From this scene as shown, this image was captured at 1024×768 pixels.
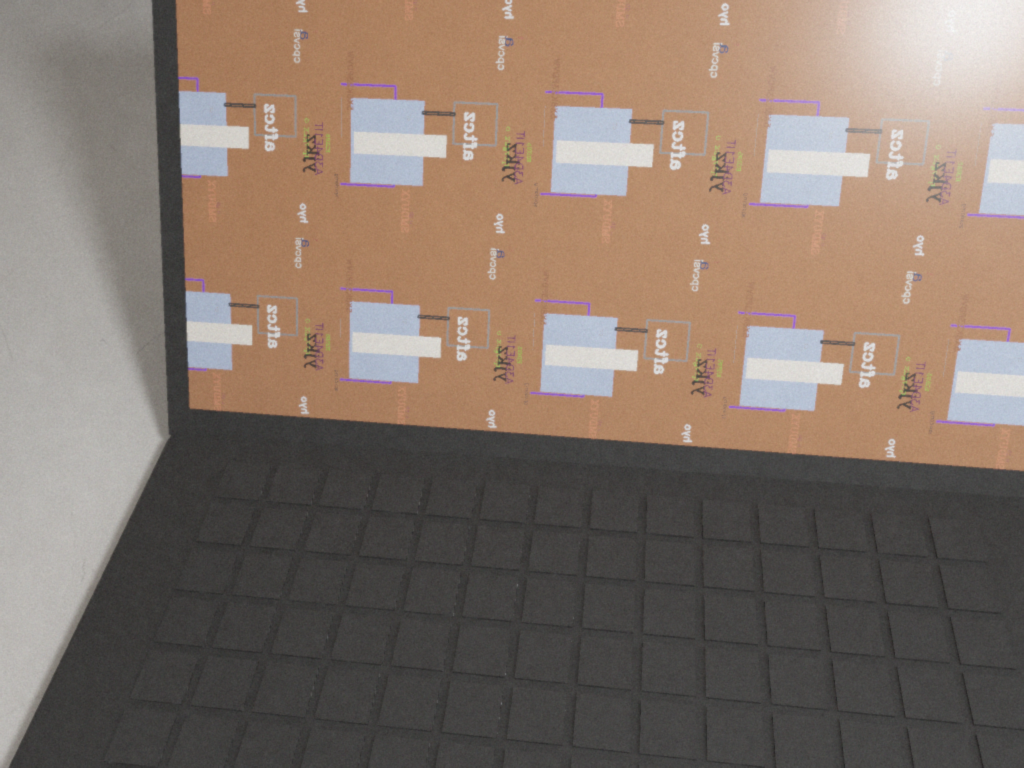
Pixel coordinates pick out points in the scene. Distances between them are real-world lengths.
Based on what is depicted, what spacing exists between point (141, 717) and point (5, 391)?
17.9 cm

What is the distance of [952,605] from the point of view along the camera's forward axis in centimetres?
30.2

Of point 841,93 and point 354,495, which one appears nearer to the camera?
point 841,93

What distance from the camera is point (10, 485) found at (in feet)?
1.19

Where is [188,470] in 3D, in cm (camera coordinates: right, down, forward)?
(-11.8, 3.2, 35.0)

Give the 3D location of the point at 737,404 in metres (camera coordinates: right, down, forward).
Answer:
(0.079, 0.007, 0.336)

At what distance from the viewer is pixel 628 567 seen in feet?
1.03

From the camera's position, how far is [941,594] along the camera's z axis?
12.06 inches

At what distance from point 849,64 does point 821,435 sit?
0.405ft

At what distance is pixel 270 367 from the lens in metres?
0.35

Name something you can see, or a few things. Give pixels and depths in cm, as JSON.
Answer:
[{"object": "laptop", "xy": [575, 393], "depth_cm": 34.1}]

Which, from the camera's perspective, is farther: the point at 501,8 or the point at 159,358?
the point at 159,358

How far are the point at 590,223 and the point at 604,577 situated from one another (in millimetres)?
119

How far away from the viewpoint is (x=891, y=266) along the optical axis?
319 mm

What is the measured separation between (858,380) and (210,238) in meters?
0.23

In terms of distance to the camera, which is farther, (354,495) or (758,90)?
(354,495)

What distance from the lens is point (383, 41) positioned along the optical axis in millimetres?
322

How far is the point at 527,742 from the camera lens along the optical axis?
276 mm
